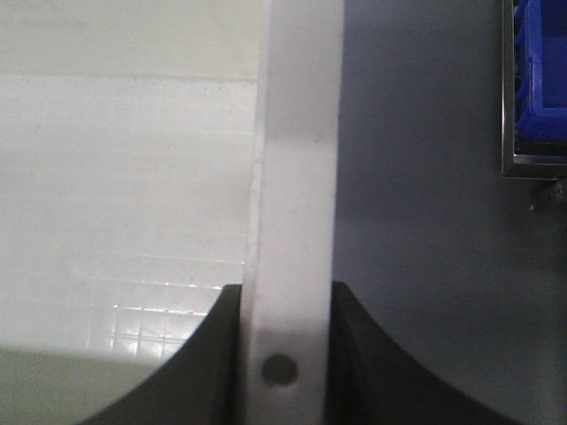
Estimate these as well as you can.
From the lens, the spot at (502, 300) is about 101.7 cm away.
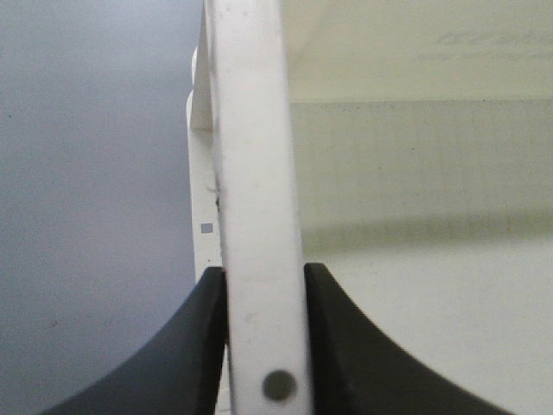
From the lens, the spot at (418, 307) is about 32.0 cm away.
